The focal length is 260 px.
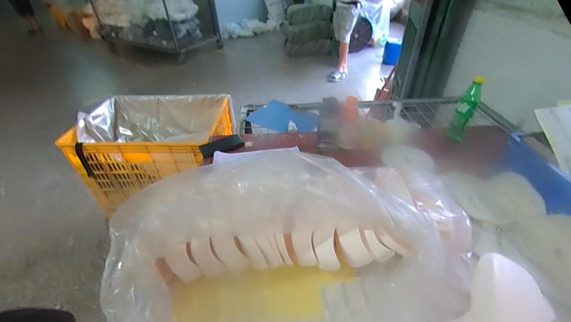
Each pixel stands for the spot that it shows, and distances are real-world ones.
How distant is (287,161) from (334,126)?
16.58 inches

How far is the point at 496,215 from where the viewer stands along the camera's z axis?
714 millimetres

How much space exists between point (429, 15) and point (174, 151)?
145.6 centimetres

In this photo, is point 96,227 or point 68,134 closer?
point 68,134

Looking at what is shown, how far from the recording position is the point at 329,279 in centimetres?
60.2

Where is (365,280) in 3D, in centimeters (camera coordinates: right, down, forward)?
(18.1, 26.7, 59.0)

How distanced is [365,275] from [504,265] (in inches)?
10.55

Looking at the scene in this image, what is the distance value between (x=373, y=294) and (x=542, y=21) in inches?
46.87

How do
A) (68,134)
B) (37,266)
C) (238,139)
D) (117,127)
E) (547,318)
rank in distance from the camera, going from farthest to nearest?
(37,266), (117,127), (68,134), (238,139), (547,318)

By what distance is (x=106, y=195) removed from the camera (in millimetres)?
1409

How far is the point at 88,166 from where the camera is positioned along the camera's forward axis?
1.247m

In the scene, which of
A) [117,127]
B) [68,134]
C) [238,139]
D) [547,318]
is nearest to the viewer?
[547,318]

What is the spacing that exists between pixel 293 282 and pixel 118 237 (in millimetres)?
383

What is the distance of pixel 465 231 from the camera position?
63.5 centimetres

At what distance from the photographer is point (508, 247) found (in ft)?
2.110

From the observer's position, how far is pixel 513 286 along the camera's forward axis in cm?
45.3

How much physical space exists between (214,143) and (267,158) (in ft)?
1.612

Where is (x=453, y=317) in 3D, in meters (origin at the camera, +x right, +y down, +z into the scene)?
(0.341, 0.316, 0.533)

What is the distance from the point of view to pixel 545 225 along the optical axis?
0.661 meters

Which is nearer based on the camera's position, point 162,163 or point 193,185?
point 193,185

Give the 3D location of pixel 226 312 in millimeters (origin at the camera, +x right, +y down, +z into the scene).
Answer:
(-127, 326, 568)

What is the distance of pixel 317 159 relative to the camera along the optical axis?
0.609 m

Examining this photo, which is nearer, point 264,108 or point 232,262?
point 232,262
